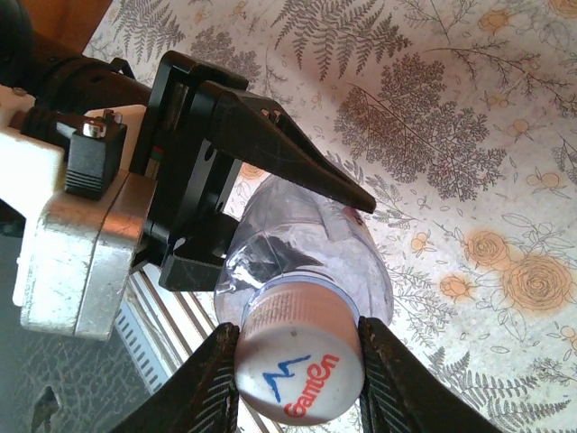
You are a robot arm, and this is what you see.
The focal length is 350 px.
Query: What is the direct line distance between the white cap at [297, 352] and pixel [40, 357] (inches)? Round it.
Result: It's about 24 inches.
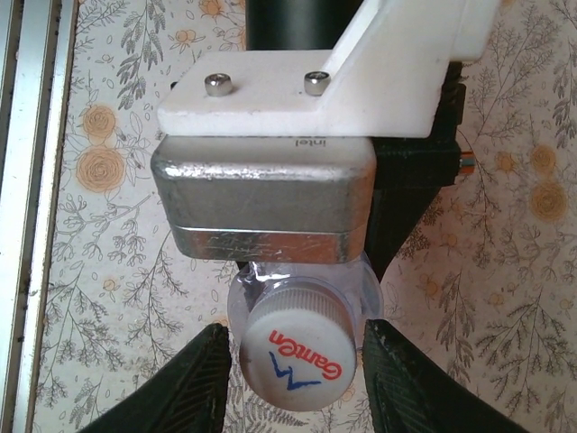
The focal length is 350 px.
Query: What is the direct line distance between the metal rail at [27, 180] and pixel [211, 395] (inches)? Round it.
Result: It's about 11 inches.
